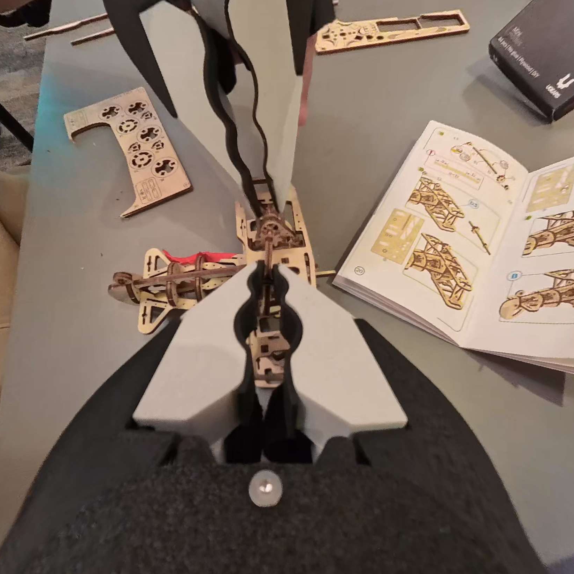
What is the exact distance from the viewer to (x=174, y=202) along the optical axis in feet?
0.793

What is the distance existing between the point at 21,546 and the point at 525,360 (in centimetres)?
20.6

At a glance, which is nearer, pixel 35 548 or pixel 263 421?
pixel 35 548

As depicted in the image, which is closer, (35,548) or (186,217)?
(35,548)

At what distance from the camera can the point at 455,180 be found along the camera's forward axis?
0.219m

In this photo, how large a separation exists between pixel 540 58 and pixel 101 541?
0.392 m

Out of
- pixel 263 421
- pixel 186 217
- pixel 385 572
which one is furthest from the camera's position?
pixel 186 217

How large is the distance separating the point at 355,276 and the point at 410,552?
0.510 feet

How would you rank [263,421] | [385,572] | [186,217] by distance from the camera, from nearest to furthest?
[385,572] < [263,421] < [186,217]

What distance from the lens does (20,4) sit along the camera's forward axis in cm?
23.1

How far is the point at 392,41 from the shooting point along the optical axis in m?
0.320

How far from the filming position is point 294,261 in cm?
16.0

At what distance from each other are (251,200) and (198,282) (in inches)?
2.24

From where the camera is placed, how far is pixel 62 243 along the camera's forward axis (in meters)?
0.226

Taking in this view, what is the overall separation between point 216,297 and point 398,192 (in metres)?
0.171

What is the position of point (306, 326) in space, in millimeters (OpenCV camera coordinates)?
(6, 13, 93)

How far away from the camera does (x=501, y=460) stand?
0.521ft

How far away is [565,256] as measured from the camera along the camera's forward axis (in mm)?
175

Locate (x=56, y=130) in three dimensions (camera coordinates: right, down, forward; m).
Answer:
(-0.245, -0.166, 0.285)

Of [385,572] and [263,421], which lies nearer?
[385,572]

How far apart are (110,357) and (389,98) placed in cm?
33.7

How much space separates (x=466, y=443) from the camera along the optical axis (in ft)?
0.203

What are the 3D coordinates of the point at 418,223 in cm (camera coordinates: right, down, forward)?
(9.0, -4.4, 20.3)
